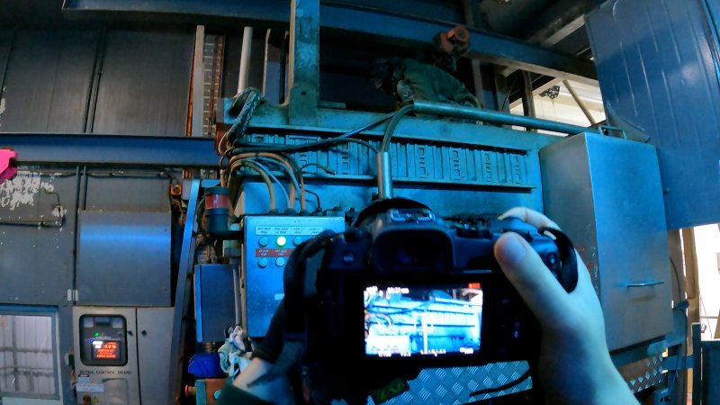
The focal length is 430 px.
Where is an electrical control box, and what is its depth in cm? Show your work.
Pixel: (273, 261)
Edge pixels: (247, 334), (295, 217)
Size in pixels = sqrt((295 - 247)**2 + (334 - 217)**2) = 126 px
Real size ~ 50.2 cm
Depth = focal length * real size / size in pixels = 430 * 50.2 / 126 = 171.3 cm
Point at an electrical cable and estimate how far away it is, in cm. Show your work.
Pixel: (301, 148)
Edge pixels: (230, 153), (374, 146)
Size in pixels = sqrt((374 - 230)**2 + (153 - 146)**2) = 144 px
Real size ~ 63.1 cm
Depth = focal length * real size / size in pixels = 430 * 63.1 / 144 = 188.4 cm
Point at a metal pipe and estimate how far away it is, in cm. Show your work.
Pixel: (496, 117)
Edge pixels: (413, 103), (597, 131)
Size in pixels = sqrt((597 - 413)**2 + (131 - 103)**2) = 186 px
Real size ~ 98.3 cm
Depth = focal length * real size / size in pixels = 430 * 98.3 / 186 = 227.3 cm
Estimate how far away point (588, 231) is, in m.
2.120
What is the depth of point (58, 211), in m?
3.349
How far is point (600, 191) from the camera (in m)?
2.137
